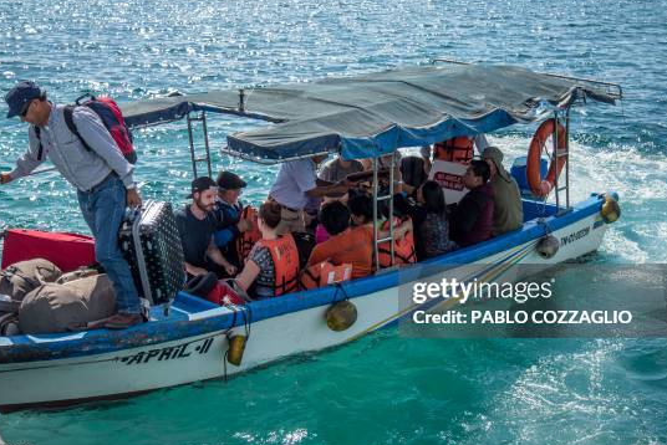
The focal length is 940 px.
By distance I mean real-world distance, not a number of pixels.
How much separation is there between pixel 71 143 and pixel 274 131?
177cm

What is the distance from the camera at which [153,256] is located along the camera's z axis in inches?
300

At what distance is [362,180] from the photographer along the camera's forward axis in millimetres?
10491

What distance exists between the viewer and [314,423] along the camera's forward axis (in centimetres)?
847

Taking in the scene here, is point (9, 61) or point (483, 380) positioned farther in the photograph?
point (9, 61)

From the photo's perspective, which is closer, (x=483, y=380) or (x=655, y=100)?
(x=483, y=380)

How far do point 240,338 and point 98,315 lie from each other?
1.23 metres

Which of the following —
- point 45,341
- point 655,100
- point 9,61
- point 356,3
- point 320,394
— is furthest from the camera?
point 356,3

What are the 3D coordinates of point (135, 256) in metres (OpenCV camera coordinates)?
(-1.61, 0.28, 7.60)

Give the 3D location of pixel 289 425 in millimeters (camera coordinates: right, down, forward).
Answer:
(-395, 1820, 8409)

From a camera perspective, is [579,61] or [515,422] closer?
[515,422]

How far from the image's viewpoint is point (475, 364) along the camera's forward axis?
964 centimetres

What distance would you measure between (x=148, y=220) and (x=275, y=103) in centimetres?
250

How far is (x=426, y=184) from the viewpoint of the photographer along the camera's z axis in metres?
9.85

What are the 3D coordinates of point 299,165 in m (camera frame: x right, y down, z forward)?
(-0.36, -0.59, 9.74)

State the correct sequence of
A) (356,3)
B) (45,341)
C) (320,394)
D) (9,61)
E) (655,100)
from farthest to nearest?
(356,3) → (9,61) → (655,100) → (320,394) → (45,341)

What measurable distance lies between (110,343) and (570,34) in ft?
133

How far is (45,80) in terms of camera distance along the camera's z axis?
27627mm

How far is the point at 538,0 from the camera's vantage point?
6858 centimetres

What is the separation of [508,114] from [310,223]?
2.44 metres

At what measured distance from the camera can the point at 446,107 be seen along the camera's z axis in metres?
9.63

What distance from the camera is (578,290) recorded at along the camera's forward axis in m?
11.4

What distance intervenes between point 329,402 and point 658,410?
3.08m
